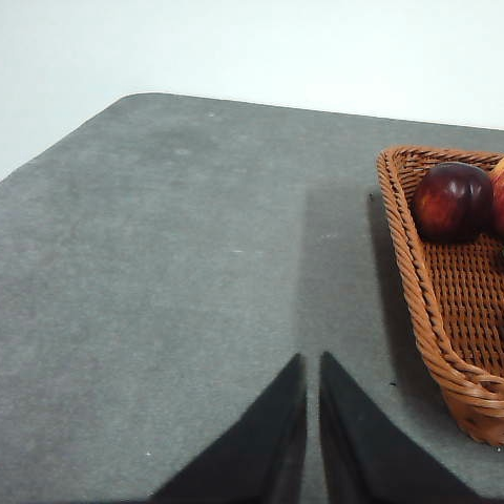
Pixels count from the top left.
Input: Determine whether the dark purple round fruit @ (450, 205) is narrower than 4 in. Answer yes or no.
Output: yes
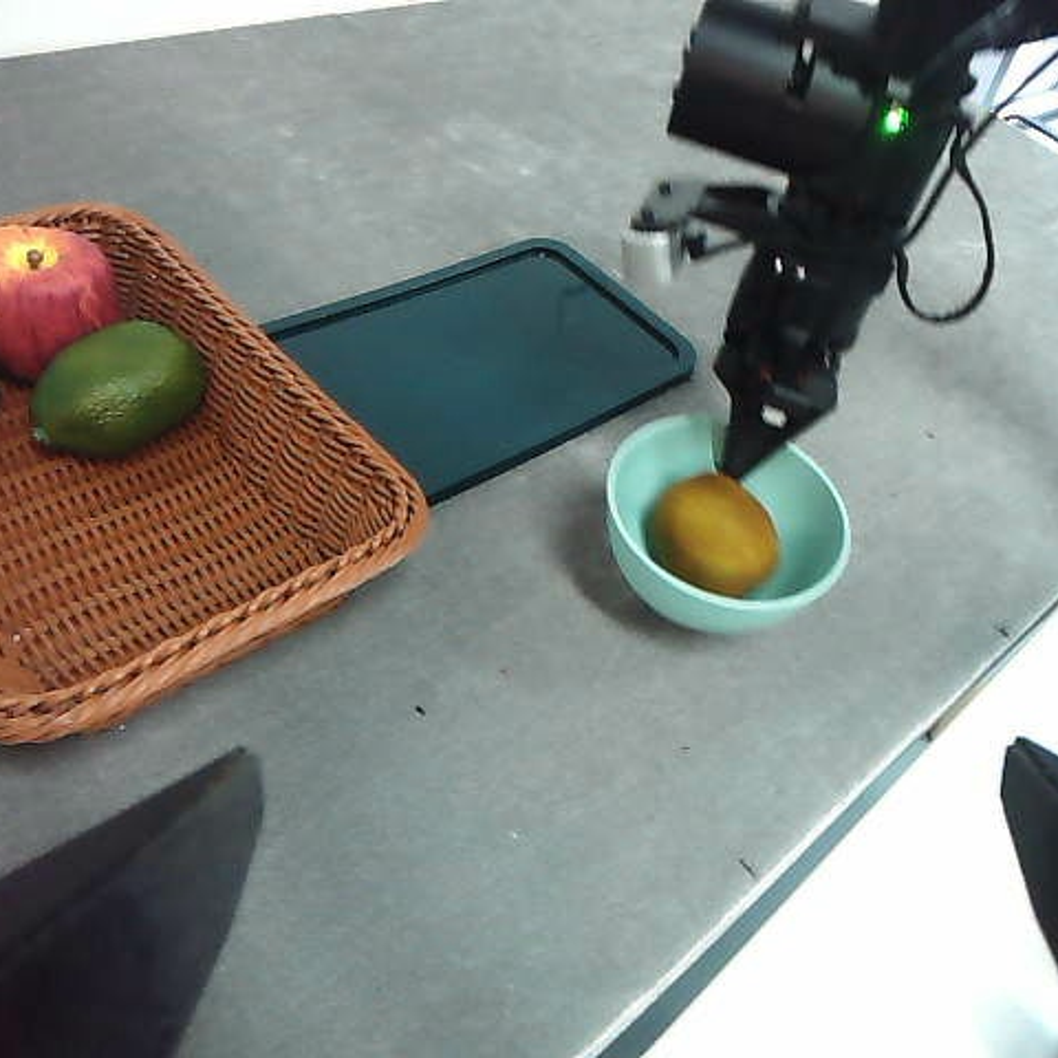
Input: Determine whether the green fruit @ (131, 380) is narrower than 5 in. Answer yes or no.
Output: yes
